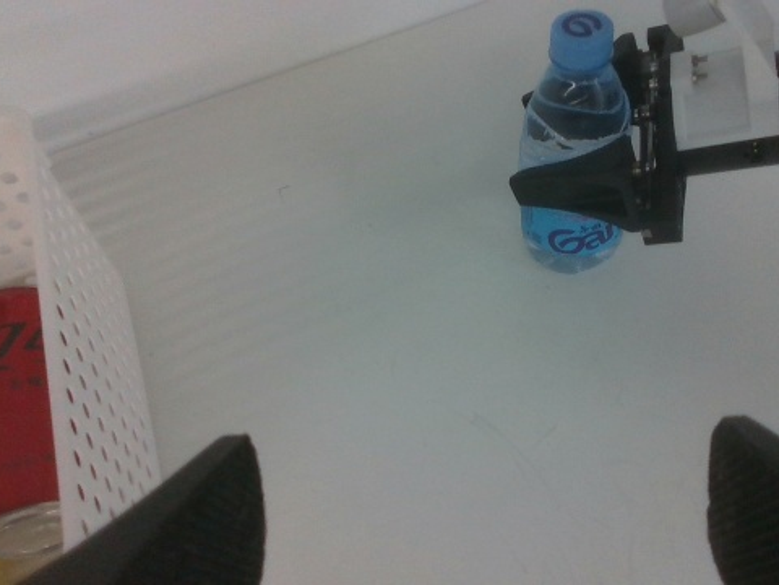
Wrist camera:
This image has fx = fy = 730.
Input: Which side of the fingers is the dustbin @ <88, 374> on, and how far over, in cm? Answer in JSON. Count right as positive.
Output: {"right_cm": -17.5}
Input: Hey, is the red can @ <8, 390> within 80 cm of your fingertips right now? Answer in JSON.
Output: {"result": true}
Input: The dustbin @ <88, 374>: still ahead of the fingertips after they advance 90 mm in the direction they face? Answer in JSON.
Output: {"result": true}
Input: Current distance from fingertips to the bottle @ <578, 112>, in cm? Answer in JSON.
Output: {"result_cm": 28.9}
